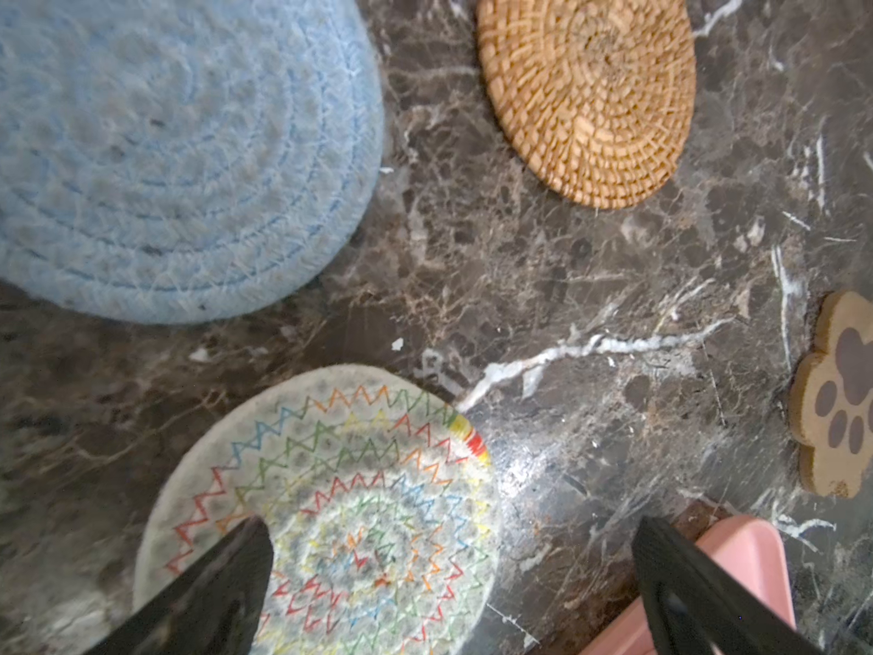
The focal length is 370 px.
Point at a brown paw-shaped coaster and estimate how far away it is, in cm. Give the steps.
Location: (841, 392)
Endpoints: (834, 494), (848, 291)
Size in the image = √((848 − 834)² + (494 − 291)²) = 203 px
True size ≈ 12.3 cm
Distance from the camera = focal length × true size / size in the image = 370 × 12.3 / 203 = 22.4 cm
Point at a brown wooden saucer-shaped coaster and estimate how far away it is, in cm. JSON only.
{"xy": [588, 65], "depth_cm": 14.0}
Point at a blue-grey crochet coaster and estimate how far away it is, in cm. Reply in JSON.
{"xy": [157, 140], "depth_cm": 8.8}
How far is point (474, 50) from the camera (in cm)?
12.7
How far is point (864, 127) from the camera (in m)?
0.235
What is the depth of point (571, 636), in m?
0.160
